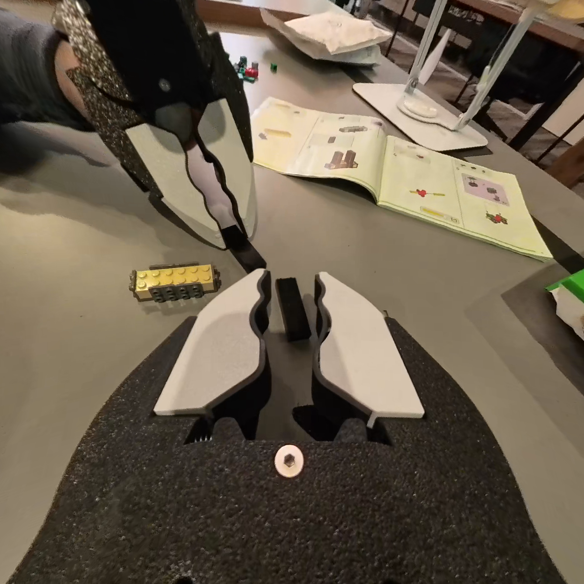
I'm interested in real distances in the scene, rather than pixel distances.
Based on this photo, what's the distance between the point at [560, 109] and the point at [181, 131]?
417.4 cm
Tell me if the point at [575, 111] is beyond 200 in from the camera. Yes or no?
no
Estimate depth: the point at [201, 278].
16.9 cm
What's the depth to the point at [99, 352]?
14.7 cm
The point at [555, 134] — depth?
265.5 cm
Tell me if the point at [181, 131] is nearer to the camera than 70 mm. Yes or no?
no
